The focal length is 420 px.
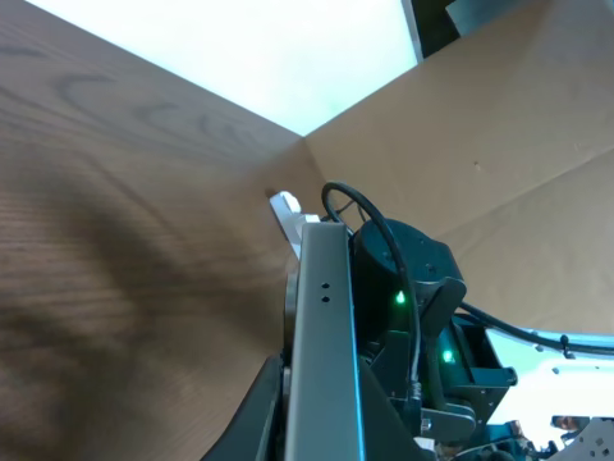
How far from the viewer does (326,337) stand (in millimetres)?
84

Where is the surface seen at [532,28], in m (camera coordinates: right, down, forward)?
(0.536, -0.479, 0.953)

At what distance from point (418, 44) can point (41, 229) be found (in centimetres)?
92.6

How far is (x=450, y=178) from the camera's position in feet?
3.321

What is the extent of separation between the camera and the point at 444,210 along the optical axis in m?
1.014

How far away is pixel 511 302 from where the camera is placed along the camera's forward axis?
37.19 inches

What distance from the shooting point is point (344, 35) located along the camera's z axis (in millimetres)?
792

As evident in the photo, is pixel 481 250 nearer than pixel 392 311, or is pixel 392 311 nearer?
pixel 392 311

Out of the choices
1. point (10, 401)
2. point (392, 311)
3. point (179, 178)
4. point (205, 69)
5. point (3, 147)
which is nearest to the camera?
point (392, 311)

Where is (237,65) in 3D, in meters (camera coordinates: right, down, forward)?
(-0.119, -0.282, 0.719)

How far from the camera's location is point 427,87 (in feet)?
3.431

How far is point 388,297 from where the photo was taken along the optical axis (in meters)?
0.215

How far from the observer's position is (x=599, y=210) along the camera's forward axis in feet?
2.910

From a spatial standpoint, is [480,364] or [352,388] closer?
[352,388]

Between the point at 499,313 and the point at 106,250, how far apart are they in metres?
0.879

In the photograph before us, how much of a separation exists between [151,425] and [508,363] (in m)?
0.259

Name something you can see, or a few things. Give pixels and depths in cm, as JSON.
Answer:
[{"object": "cardboard wall", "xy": [530, 153], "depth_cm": 94.5}]

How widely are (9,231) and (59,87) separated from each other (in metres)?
0.178
